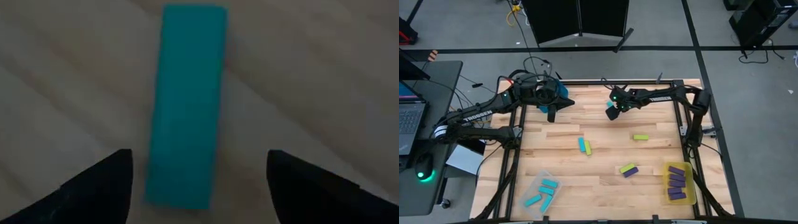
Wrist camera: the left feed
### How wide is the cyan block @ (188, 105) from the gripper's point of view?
I'd estimate 1.0in.

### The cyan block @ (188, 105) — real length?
Somewhere around 3.1in.

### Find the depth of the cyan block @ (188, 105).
Around 4.7in.

